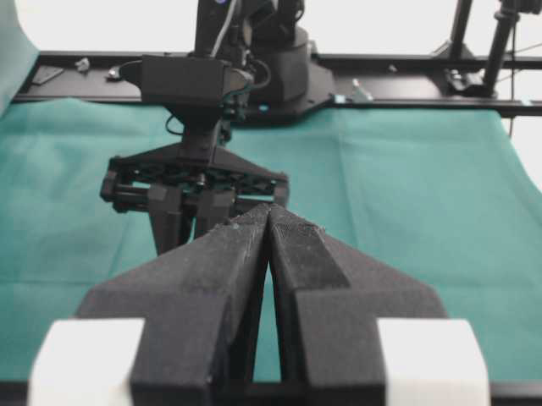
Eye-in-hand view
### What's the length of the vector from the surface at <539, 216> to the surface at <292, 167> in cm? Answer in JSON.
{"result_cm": 27.6}

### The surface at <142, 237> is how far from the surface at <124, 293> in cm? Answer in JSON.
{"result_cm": 49.8}

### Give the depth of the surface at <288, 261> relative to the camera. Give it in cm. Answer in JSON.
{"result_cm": 7.7}

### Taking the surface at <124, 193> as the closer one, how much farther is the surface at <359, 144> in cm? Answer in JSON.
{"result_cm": 29.6}

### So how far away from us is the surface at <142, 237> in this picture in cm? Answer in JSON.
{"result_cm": 54.7}

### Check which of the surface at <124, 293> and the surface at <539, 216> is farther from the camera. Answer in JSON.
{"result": "surface at <539, 216>"}

